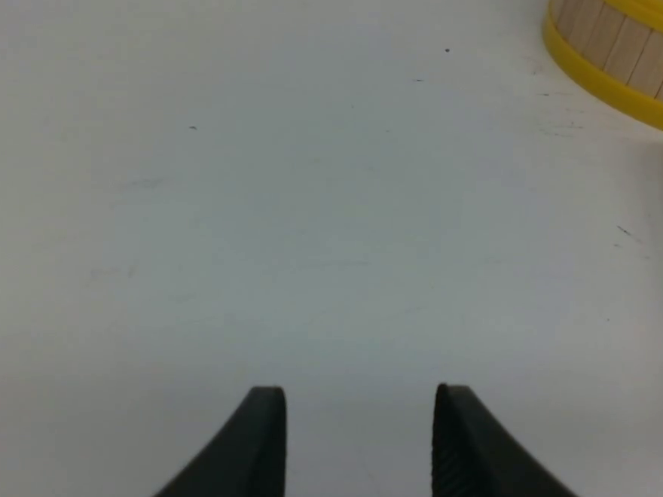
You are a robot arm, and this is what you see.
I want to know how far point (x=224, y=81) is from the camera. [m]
approx. 0.384 m
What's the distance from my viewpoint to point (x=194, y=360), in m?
approx. 0.251 m
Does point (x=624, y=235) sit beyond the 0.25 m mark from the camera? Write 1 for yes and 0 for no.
1
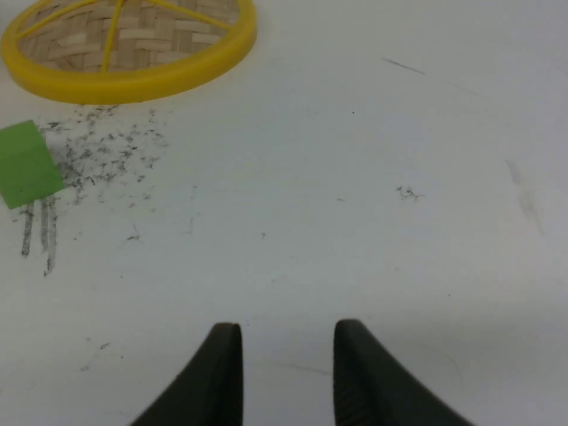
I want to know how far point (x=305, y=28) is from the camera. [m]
approx. 0.486 m
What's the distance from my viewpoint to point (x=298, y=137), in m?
approx. 0.366 m
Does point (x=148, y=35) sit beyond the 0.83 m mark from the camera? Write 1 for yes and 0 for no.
0
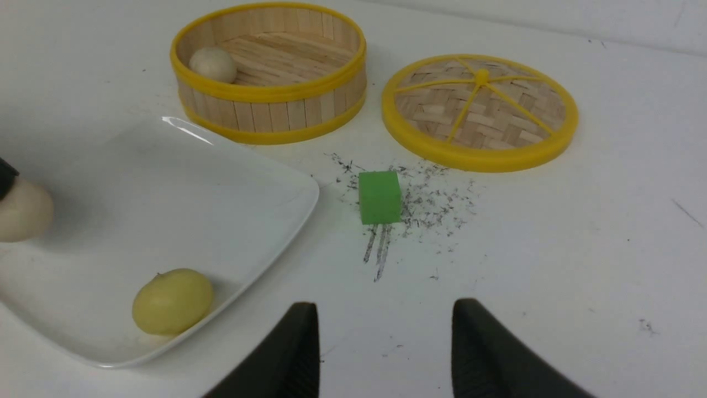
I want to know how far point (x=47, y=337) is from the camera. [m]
approx. 0.348 m
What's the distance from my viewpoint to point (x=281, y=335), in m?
approx. 0.097 m
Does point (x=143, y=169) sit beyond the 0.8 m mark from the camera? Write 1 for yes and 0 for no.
0
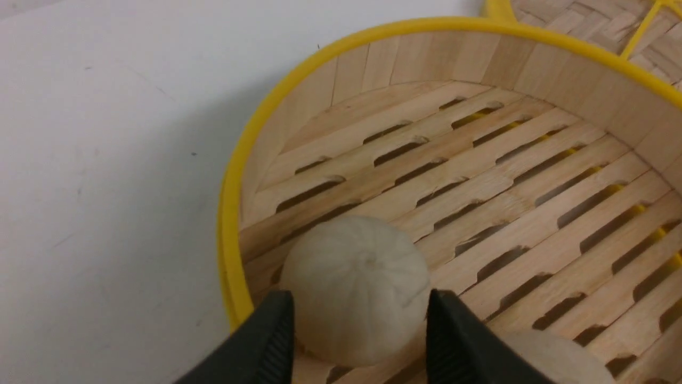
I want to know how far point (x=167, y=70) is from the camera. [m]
approx. 0.299 m
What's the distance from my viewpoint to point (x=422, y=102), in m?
approx. 0.241 m
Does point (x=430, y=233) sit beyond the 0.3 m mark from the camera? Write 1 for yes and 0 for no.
0
